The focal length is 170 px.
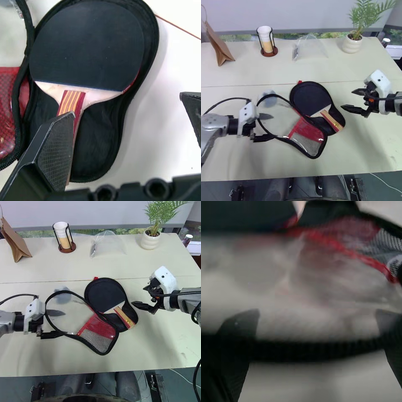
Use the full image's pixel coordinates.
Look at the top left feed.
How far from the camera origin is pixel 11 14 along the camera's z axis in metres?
0.246

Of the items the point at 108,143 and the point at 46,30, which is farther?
the point at 46,30

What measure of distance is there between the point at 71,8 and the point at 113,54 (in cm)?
9.8

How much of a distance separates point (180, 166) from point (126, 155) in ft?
0.191

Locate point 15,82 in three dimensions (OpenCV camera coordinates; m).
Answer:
(-0.101, -0.021, 0.203)

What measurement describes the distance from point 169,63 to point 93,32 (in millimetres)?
107

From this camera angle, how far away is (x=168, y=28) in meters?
0.225

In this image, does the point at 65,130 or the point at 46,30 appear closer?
the point at 65,130

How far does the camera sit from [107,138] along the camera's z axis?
17.9cm

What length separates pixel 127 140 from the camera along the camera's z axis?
18.0cm

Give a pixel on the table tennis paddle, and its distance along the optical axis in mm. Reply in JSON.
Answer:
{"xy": [85, 45], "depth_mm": 212}

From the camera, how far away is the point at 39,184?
0.212ft

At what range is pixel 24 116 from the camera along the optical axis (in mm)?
199

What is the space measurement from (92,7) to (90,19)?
0.073 feet

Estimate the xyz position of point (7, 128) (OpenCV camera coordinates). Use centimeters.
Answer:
(-10.4, 3.1, 19.2)

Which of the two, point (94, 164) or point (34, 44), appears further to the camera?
point (34, 44)

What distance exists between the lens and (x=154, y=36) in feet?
0.696

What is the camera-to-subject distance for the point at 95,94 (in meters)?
0.189
